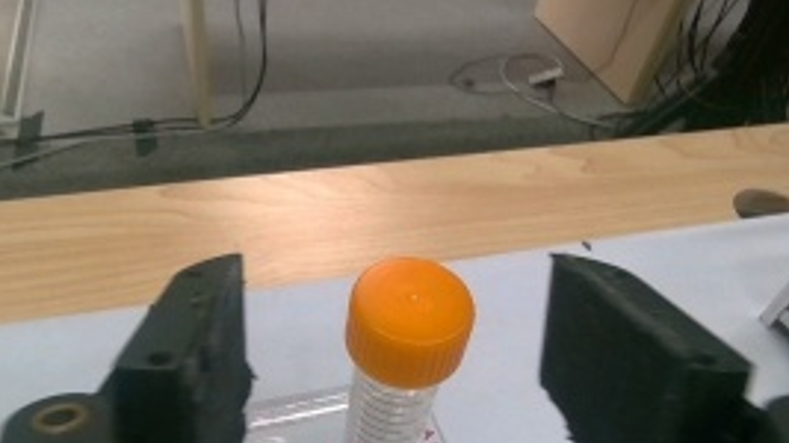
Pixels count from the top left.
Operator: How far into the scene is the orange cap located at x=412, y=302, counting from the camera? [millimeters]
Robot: ~104 millimeters
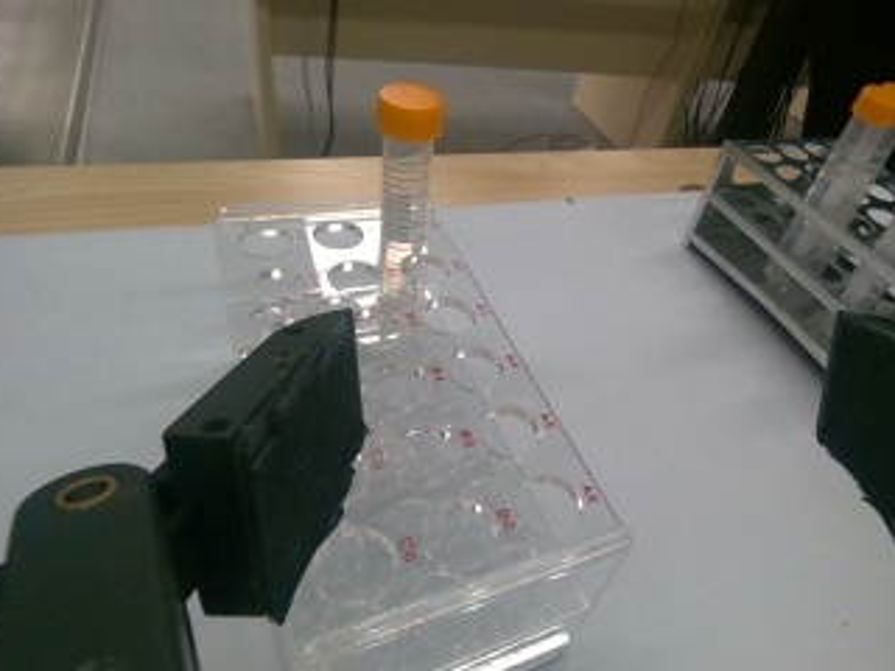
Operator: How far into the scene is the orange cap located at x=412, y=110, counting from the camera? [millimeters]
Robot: ~183 millimeters
